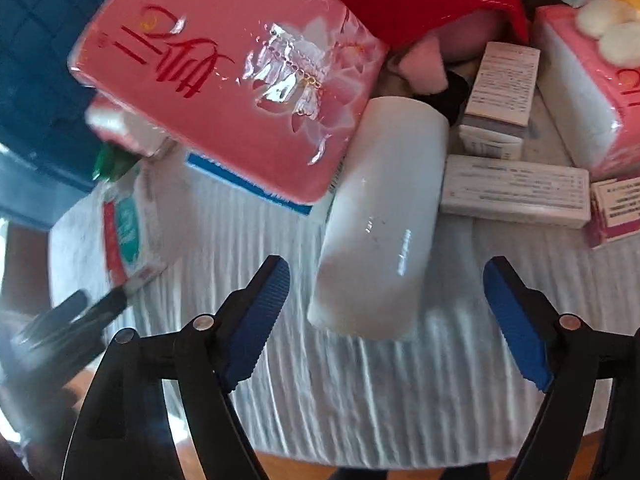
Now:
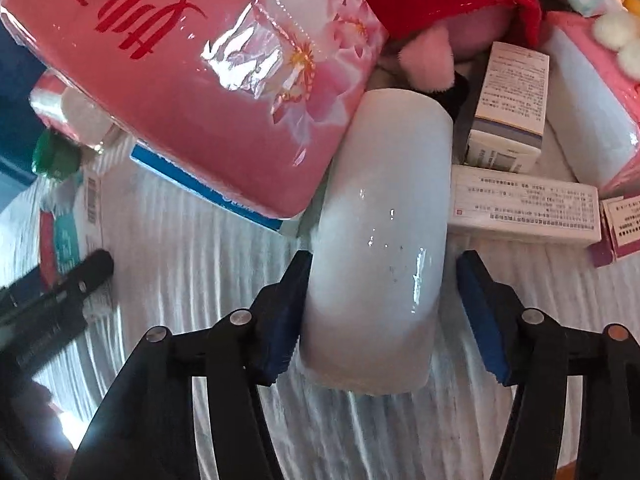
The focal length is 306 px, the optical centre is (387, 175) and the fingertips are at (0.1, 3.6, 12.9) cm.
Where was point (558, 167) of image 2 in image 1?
[556, 152]
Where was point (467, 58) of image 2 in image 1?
[469, 58]
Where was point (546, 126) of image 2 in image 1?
[538, 115]
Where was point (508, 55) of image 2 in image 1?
[499, 53]
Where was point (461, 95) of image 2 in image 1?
[462, 93]
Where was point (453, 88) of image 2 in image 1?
[447, 89]
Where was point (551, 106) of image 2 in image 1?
[547, 95]
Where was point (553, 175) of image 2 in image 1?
[547, 160]
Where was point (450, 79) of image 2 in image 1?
[443, 82]
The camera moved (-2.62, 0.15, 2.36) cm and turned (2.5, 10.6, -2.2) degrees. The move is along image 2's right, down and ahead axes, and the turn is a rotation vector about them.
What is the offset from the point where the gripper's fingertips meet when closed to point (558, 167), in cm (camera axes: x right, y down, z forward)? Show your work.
In image 1: (556, 152)
Lens distortion: noticeable, but triangulation still works here
Corrected for the turn = (556, 152) rotated by (-2.5, -10.6, 2.2) degrees = (488, 172)
Disparity in x = 488 - 558 = -70 px
Pixels from centre = 488 - 387 = 101 px
Depth = (focal length * move right - pixels from centre * move ahead) / disparity = (306 * (-2.62) - 101 * 2.36) / (-70) = (-801.72 - 238.36) / (-70) = -1040.08 / (-70) = 14.9 cm
Right of the camera: about 9.3 cm
Down from the camera: about -0.4 cm
Offset = (right, down, depth) - fingertips = (9.3, -0.4, 14.9) - (0.1, 3.6, 12.9) = (9.2, -4.0, 2.0) cm
Between the fingers? no
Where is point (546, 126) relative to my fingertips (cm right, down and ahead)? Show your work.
In image 1: (538, 115)
Lens distortion: noticeable, but triangulation still works here
Corrected for the turn = (538, 115) rotated by (-2.5, -10.6, 2.2) degrees = (474, 137)
Disparity in x = 474 - 546 = -72 px
Pixels from centre = 474 - 387 = 87 px
Depth = (focal length * move right - pixels from centre * move ahead) / disparity = (306 * (-2.62) - 87 * 2.36) / (-72) = (-801.72 - 205.32) / (-72) = -1007.04 / (-72) = 14.0 cm
Right of the camera: about 8.1 cm
Down from the camera: about -2.5 cm
Offset = (right, down, depth) - fingertips = (8.1, -2.5, 14.0) - (0.1, 3.6, 12.9) = (8.0, -6.1, 1.1) cm
Between the fingers? no
